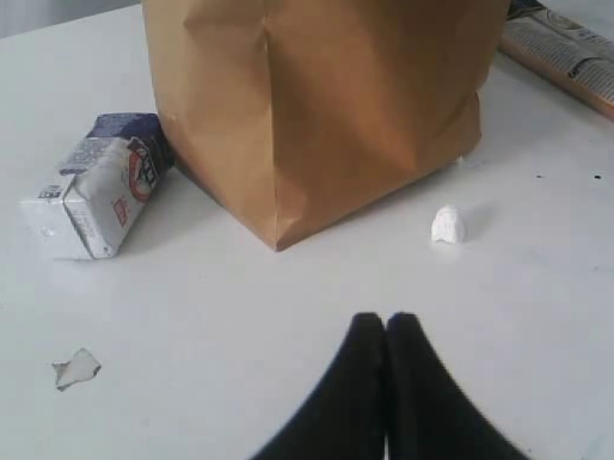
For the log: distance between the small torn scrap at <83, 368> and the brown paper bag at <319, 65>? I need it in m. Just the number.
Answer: 0.196
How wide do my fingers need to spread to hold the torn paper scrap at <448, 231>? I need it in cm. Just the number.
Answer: 2.0
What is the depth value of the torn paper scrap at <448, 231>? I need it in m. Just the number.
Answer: 0.381
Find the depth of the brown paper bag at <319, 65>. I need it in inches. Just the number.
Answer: 12.2
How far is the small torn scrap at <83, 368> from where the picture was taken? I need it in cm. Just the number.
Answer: 30.0
